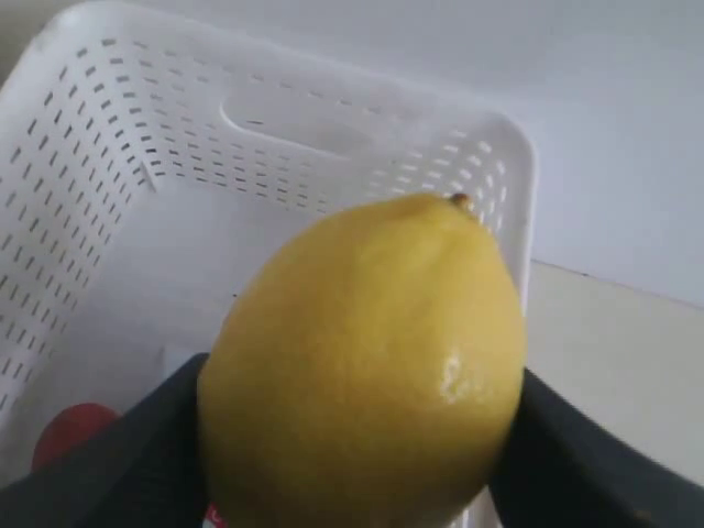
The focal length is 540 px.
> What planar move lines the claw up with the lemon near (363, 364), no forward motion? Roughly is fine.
right: 0 centimeters, up: 3 centimeters
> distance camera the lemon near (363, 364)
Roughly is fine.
approx. 8 centimeters
